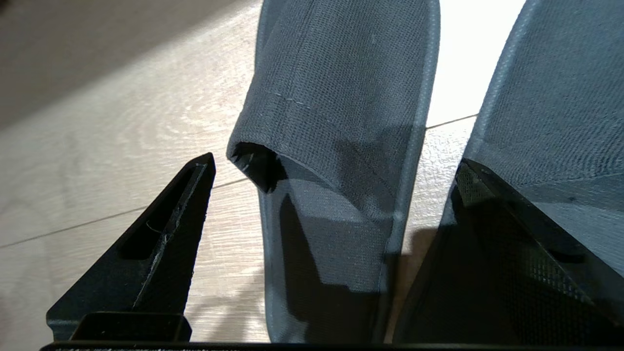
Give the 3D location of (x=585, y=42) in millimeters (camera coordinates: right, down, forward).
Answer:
(121, -61, 138)

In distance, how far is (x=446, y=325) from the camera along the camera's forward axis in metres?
0.146

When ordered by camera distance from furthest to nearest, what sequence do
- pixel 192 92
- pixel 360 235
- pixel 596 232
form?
pixel 192 92, pixel 360 235, pixel 596 232

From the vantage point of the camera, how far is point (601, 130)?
0.129 meters

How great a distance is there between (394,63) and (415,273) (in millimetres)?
116

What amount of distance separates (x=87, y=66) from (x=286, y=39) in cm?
24.0

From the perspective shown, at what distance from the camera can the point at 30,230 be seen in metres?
0.324

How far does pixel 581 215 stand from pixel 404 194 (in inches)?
3.07

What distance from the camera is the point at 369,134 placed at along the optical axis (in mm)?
162

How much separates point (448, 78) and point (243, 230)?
6.29 inches

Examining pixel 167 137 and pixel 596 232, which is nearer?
pixel 596 232

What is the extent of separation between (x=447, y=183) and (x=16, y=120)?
0.425 metres

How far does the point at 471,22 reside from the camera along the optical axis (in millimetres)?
161

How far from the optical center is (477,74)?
16.2 centimetres

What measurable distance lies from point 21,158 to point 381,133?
37.9 centimetres

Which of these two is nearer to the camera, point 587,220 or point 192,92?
point 587,220

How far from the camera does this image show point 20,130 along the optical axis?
33.0cm

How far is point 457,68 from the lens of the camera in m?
0.165

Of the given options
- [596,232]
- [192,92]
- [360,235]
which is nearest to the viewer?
[596,232]

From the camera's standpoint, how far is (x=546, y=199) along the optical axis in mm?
130

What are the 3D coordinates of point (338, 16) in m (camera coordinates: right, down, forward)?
(0.012, -0.074, 0.143)

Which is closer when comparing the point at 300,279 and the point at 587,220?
the point at 587,220

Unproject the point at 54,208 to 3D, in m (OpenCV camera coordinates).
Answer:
(-0.255, 0.030, 0.307)
